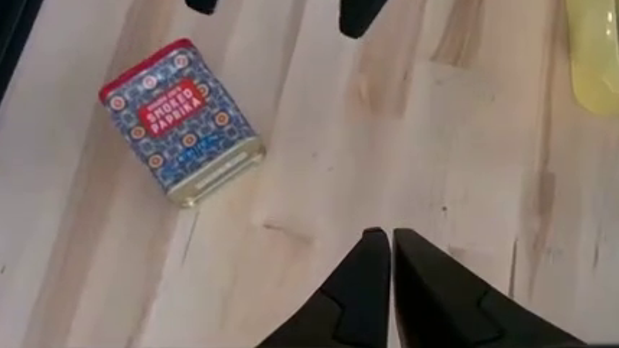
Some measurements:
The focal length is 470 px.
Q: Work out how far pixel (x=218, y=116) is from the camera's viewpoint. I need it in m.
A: About 0.285m
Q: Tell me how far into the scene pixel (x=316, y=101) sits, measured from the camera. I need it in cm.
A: About 33.1cm
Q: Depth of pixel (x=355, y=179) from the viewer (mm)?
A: About 317mm
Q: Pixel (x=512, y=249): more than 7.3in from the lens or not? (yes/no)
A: Yes
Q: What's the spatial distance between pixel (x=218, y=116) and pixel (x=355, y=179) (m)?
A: About 0.098m
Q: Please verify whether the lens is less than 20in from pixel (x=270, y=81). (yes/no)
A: Yes
